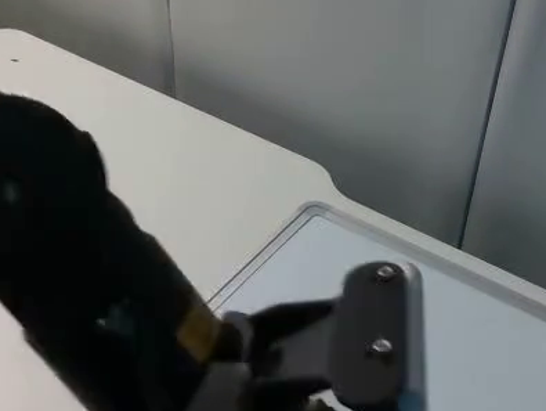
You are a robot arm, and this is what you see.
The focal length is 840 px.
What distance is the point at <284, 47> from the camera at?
87.5 centimeters

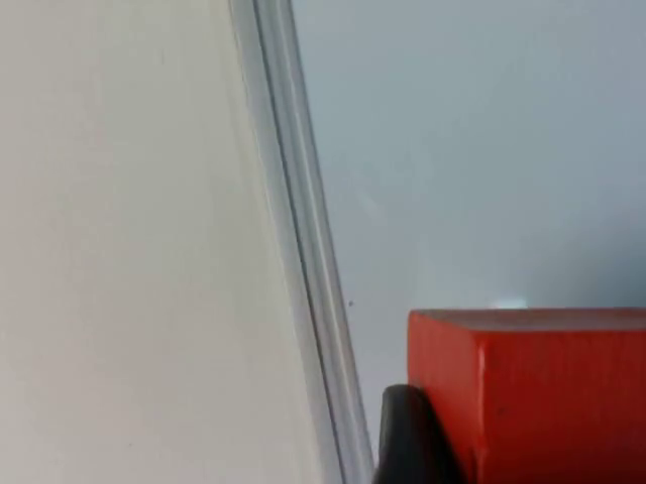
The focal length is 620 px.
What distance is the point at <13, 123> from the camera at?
18.9 centimeters

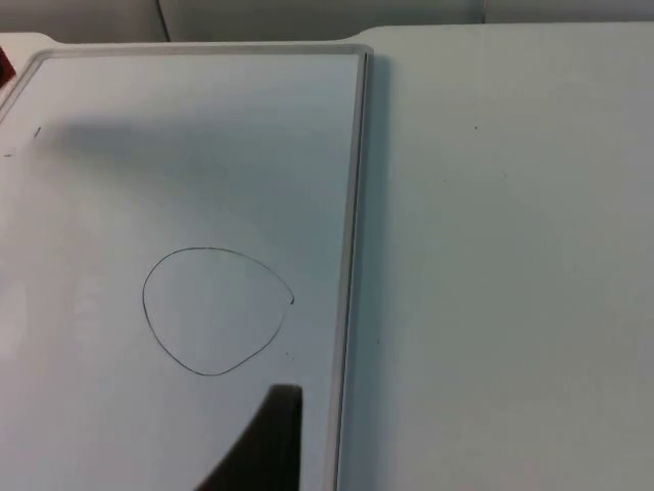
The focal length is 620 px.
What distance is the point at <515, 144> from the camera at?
56.8 centimeters

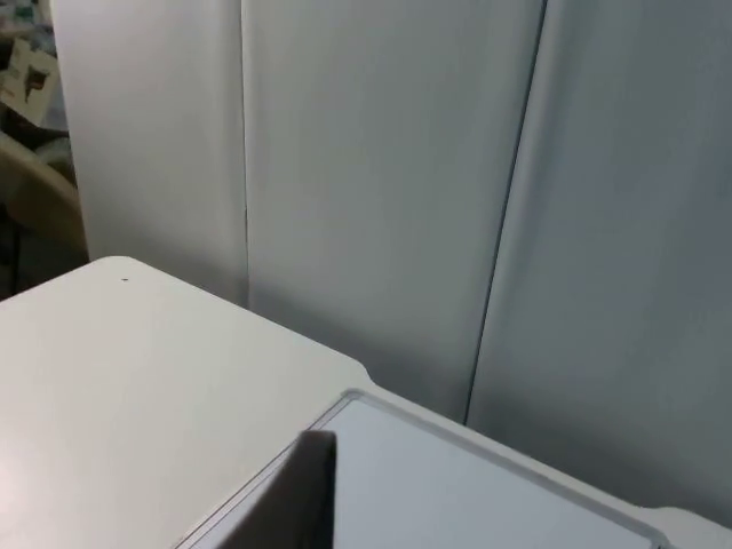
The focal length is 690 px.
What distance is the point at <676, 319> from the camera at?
70.8 centimeters

